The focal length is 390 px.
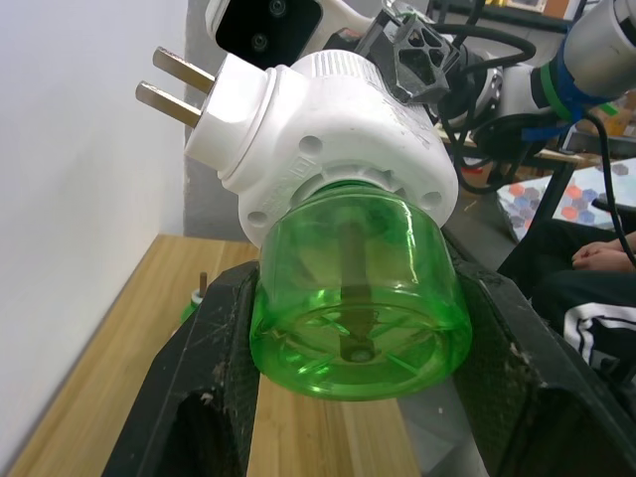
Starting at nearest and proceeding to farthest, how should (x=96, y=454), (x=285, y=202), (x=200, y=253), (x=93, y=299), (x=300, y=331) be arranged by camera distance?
(x=300, y=331)
(x=285, y=202)
(x=96, y=454)
(x=93, y=299)
(x=200, y=253)

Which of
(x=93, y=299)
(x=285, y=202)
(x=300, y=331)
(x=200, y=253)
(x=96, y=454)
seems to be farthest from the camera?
(x=200, y=253)

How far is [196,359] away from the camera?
6.1 centimetres

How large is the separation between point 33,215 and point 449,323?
12.18 inches

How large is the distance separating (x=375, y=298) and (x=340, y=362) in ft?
0.066

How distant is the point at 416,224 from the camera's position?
0.080m

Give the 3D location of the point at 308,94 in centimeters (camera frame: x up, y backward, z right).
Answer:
(3.5, -9.6, -0.2)

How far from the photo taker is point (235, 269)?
0.087 m

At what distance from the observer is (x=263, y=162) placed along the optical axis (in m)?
0.095

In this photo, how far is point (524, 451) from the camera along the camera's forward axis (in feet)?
0.206

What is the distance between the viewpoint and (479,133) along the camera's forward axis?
1.099 feet

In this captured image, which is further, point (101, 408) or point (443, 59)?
point (101, 408)

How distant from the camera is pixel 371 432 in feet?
1.081

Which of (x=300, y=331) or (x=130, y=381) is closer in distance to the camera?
(x=300, y=331)

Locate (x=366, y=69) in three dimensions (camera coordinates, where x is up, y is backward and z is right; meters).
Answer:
(0.047, -0.109, 0.013)

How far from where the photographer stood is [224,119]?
0.090 metres

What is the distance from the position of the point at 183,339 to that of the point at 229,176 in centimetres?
4.7

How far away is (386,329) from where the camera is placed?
0.073 metres

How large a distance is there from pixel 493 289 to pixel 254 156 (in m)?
0.060

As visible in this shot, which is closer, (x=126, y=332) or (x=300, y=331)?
(x=300, y=331)

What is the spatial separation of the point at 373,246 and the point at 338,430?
298mm

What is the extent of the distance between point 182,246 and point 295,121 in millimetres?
504

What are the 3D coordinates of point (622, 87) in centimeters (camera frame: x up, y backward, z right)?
(10.1, -26.3, 20.6)
